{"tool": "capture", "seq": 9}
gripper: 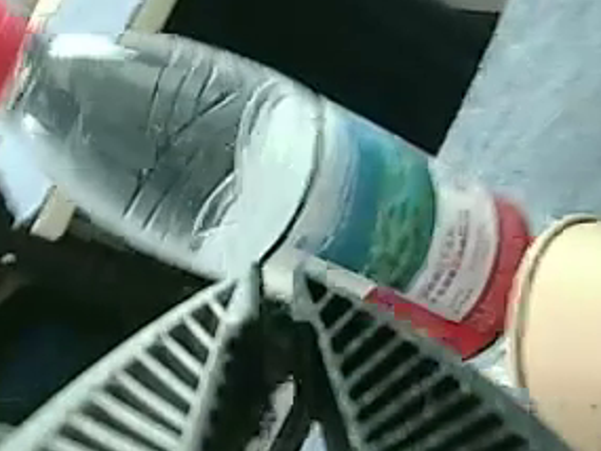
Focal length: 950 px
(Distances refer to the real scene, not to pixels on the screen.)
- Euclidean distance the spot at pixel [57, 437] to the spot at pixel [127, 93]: 177 millimetres.
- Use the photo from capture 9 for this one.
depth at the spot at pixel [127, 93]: 266 millimetres.
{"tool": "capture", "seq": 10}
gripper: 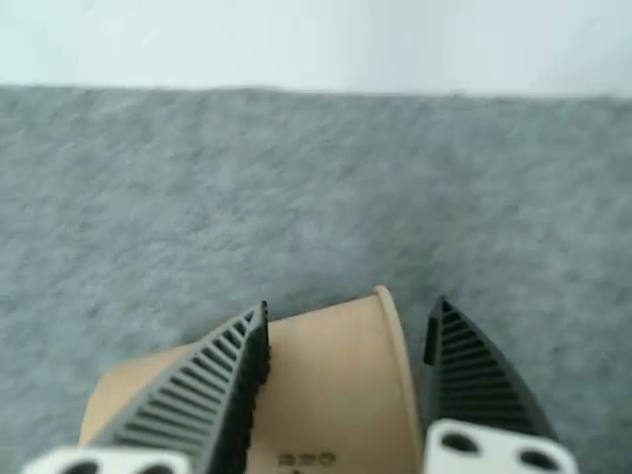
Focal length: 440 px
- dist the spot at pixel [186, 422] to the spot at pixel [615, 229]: 173 millimetres.
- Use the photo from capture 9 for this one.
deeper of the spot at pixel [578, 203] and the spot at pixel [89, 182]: The spot at pixel [578, 203].
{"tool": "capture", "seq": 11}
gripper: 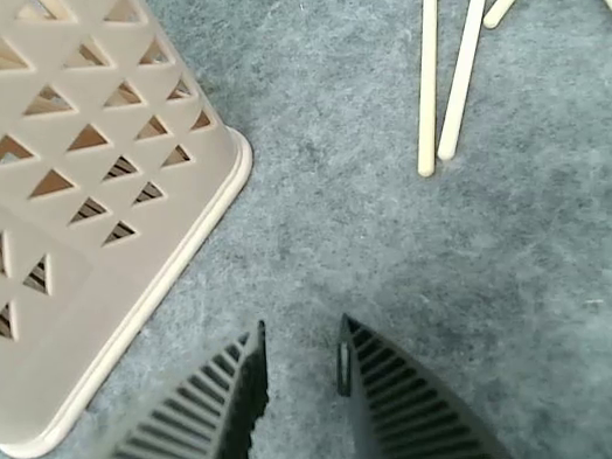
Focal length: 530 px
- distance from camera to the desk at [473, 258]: 157 millimetres.
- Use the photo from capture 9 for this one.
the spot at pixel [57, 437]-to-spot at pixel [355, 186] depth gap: 164 millimetres.
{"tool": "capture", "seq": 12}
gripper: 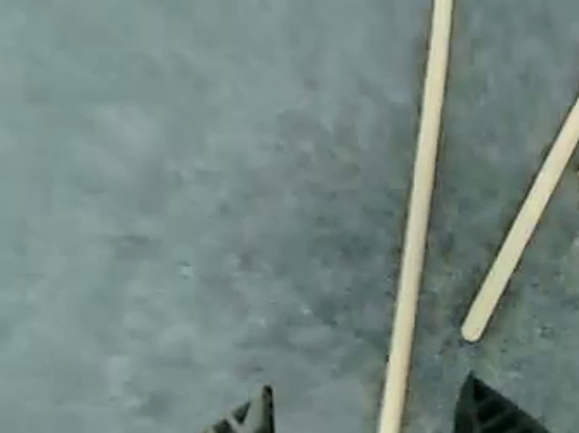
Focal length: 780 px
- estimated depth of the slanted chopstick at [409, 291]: 210 millimetres.
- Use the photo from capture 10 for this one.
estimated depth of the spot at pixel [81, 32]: 204 millimetres.
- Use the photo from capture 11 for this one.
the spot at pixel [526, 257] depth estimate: 153 millimetres.
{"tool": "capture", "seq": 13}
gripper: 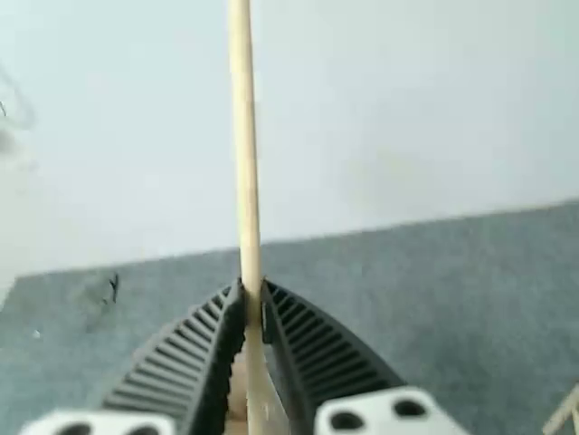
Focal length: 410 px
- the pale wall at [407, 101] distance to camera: 428 millimetres.
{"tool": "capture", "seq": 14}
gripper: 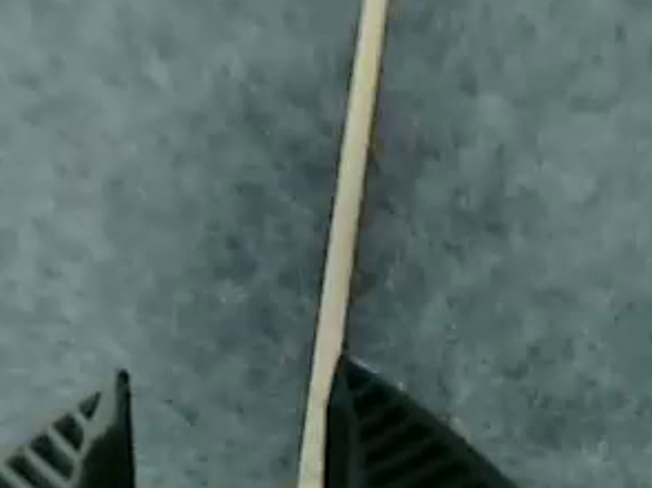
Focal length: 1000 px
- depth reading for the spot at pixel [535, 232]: 214 millimetres.
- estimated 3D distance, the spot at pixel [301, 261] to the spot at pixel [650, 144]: 77 millimetres.
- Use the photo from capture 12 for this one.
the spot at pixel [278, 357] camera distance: 212 millimetres.
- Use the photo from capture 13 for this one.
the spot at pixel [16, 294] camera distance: 552 millimetres.
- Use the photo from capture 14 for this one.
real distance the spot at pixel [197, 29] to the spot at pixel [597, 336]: 118 millimetres.
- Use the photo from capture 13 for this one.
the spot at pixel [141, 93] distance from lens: 413 millimetres.
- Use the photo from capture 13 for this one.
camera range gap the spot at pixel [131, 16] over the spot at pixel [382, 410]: 295 millimetres.
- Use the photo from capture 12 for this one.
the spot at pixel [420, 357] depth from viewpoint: 205 millimetres.
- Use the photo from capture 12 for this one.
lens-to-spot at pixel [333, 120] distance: 231 millimetres.
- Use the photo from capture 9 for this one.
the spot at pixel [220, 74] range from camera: 271 millimetres.
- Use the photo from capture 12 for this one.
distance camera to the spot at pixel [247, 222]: 226 millimetres.
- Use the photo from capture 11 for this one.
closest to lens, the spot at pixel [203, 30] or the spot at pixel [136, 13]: The spot at pixel [136, 13].
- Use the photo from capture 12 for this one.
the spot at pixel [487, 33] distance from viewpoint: 228 millimetres.
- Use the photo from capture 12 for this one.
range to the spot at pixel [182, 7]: 253 millimetres.
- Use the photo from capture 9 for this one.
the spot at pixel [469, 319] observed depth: 292 millimetres.
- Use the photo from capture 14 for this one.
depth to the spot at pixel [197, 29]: 244 millimetres.
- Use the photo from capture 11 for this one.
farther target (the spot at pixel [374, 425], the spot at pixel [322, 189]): The spot at pixel [322, 189].
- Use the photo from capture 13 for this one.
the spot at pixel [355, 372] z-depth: 87 millimetres.
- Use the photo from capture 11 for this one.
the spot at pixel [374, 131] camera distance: 187 millimetres.
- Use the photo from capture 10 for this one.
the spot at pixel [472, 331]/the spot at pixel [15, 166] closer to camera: The spot at pixel [472, 331].
